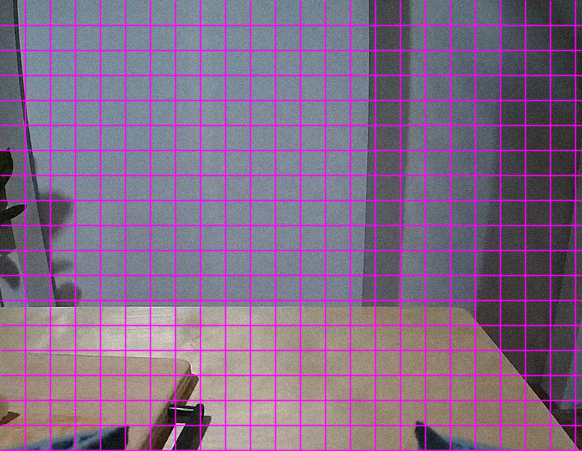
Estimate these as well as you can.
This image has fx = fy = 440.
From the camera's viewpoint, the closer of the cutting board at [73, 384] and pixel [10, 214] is the cutting board at [73, 384].
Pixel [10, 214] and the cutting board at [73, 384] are 5ft apart.
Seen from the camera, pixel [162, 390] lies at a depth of 1ft.
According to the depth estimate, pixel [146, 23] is 5ft from the camera.
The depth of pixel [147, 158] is 6ft.
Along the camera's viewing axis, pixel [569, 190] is 5ft out.
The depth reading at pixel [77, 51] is 5ft.
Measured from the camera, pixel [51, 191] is 6ft away.
